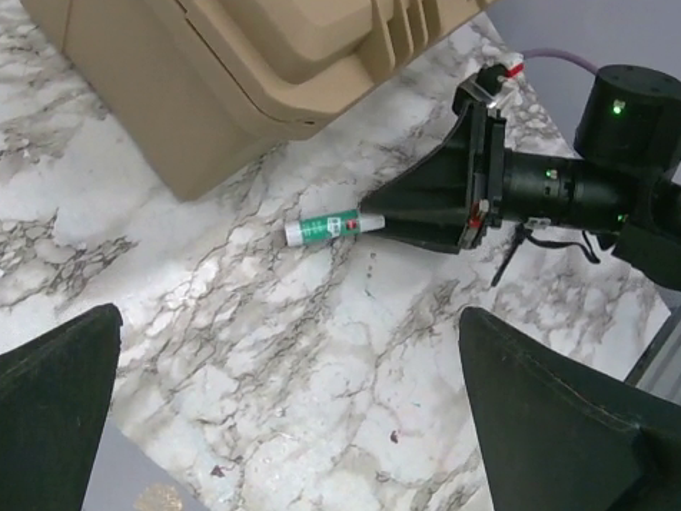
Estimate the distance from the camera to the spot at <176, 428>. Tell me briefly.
Approximately 14.9 inches.

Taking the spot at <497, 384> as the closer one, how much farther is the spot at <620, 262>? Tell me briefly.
About 23.4 inches further away.

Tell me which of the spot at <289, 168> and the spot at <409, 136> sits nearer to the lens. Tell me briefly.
Pretty sure it's the spot at <289, 168>.

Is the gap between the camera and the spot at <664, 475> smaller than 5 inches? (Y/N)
Y

